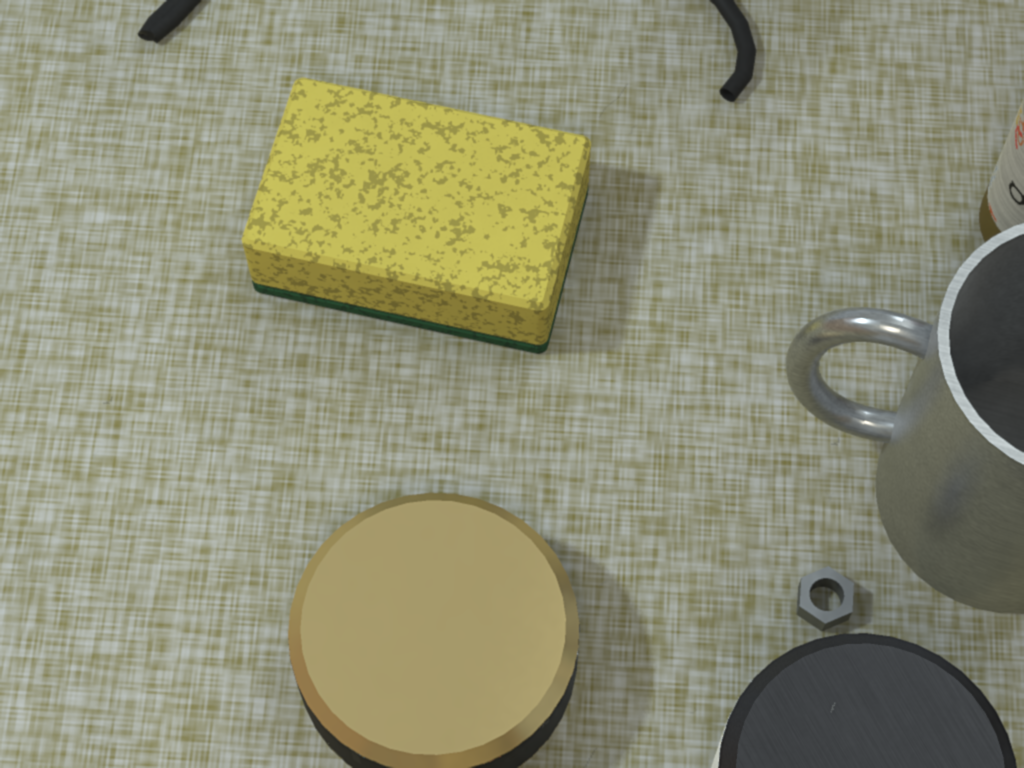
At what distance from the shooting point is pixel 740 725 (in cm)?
51.8

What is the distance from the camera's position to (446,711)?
0.596 meters

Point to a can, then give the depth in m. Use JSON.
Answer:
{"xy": [434, 636], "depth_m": 0.605}

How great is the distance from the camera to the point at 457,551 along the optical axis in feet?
2.019

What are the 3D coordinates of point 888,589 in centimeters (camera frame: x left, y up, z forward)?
(-11.6, -6.4, 64.7)

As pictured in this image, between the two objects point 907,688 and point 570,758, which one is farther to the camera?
point 570,758

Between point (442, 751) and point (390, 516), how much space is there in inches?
2.86

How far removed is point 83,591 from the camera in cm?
64.7

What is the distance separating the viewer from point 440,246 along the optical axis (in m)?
0.657

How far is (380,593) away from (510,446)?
8.0 centimetres

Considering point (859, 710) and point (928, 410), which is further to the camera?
point (928, 410)

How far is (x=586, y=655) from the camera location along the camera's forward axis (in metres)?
0.638

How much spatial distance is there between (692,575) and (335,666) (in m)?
0.119

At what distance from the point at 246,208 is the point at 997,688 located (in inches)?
11.38

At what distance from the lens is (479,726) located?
59.4 cm

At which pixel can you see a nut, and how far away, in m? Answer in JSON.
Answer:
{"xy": [832, 583], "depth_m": 0.642}

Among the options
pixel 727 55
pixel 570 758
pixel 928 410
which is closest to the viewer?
pixel 928 410

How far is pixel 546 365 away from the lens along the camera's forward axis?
26.72 inches

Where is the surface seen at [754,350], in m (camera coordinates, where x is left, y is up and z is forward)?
(-0.079, 0.011, 0.681)
